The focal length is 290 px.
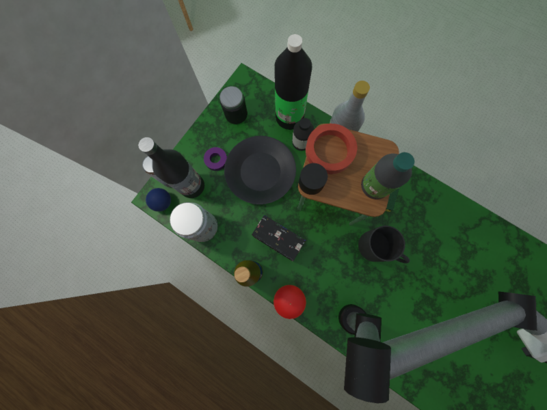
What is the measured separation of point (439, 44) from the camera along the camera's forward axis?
6.444 feet

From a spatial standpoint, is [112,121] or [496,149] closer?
[112,121]

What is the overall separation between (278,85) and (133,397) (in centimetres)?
80.9

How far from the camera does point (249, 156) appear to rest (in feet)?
2.856

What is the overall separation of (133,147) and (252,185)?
0.657 m

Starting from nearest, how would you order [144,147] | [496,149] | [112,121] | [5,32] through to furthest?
1. [144,147]
2. [5,32]
3. [112,121]
4. [496,149]

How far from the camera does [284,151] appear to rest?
856mm

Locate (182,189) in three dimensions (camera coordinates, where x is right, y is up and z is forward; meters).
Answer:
(-0.237, 0.040, 0.757)

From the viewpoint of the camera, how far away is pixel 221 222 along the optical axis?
0.836m

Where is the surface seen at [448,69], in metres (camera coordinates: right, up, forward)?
(1.160, 0.901, 1.924)

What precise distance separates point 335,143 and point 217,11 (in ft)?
6.414

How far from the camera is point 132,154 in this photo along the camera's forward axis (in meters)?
1.227

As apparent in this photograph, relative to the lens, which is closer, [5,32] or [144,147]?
[144,147]

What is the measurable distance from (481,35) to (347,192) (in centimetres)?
216.0

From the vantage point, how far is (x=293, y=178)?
2.732ft

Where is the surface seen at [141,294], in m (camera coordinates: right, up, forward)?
(-0.570, -0.389, 1.255)

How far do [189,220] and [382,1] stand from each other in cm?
222.7

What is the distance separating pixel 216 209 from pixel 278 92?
364mm

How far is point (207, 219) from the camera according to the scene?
712mm

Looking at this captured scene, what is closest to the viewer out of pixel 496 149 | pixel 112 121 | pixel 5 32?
pixel 5 32

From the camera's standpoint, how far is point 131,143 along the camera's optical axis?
1.183 meters

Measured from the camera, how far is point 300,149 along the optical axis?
864 mm

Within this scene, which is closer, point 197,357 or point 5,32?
point 5,32
